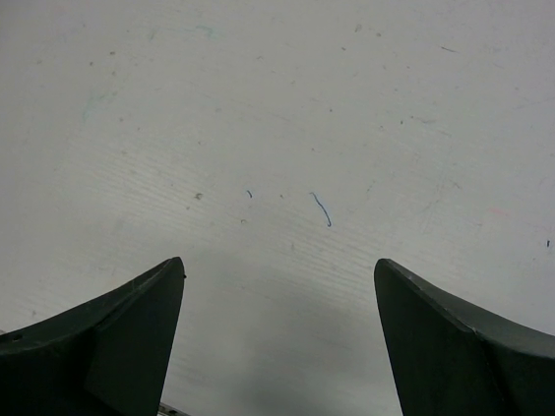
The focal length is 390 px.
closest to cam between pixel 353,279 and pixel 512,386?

pixel 512,386

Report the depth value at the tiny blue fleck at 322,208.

approx. 23.4 centimetres

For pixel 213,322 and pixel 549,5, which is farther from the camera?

pixel 549,5

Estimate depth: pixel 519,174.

approx. 23.7 centimetres

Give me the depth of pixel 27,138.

approx. 25.3 centimetres

